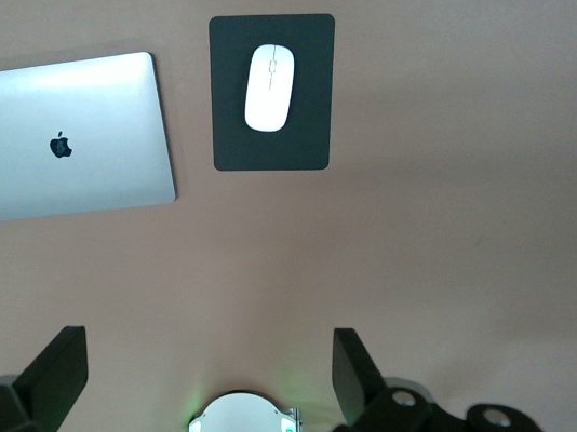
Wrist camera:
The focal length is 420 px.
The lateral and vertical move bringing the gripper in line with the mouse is 56 mm right and 186 mm up.
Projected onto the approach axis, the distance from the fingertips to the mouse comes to 390 mm.
